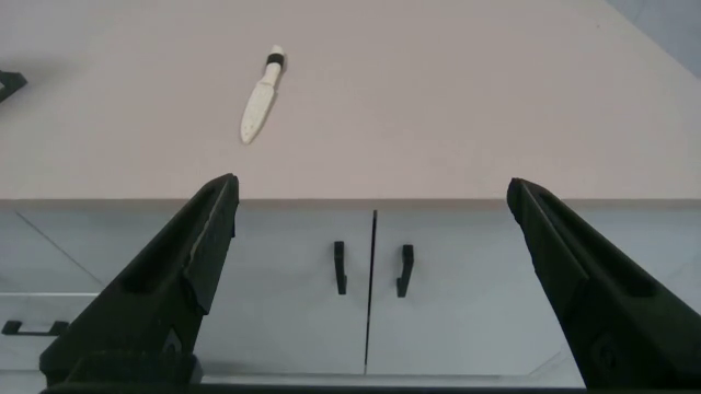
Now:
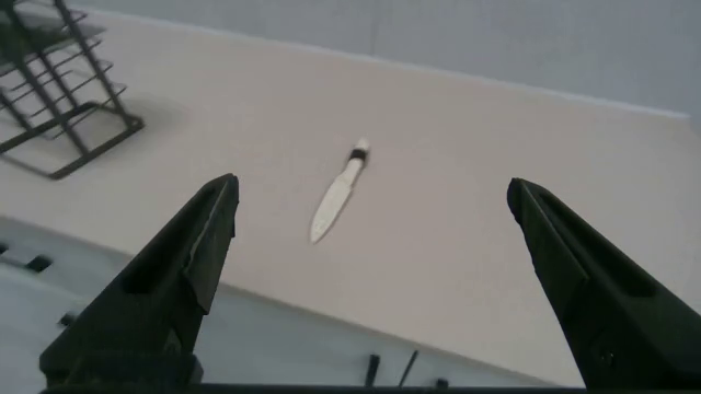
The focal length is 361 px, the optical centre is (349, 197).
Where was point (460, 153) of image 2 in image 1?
[377, 42]
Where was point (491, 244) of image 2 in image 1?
[423, 106]
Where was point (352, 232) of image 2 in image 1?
[284, 125]
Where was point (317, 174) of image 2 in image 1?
[236, 86]
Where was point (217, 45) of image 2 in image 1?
out of view
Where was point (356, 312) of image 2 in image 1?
[305, 187]
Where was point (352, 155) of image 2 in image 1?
[268, 61]
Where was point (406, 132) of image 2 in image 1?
[320, 36]
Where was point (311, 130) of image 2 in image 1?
[220, 52]
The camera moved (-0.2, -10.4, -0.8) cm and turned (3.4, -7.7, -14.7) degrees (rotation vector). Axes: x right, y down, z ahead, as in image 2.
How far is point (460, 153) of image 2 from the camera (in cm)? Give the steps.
Match in image 1: (377, 42)
Lens distortion: small
With the camera's turn undone = (377, 42) rotated by (-3.4, 7.7, 14.7) degrees = (461, 81)
Shift in y = 81 - 153 = -72 px
Pixels from centre = 81 - 197 = -116 px
Depth = (focal length · move down - pixels from centre · move ahead) / shift = (361 · (-10.4) - (-116) · (-0.8)) / (-72) = (-3754.4 - 92.8) / (-72) = -3847.2 / (-72) = 53.4 cm
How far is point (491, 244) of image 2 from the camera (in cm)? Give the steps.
Match in image 1: (423, 106)
Lens distortion: small
With the camera's turn undone = (423, 106) rotated by (-3.4, 7.7, 14.7) degrees = (493, 154)
Shift in y = 154 - 244 = -90 px
Pixels from centre = 154 - 197 = -43 px
Depth = (focal length · move down - pixels from centre · move ahead) / shift = (361 · (-10.4) - (-43) · (-0.8)) / (-90) = (-3754.4 - 34.4) / (-90) = -3788.8 / (-90) = 42.1 cm
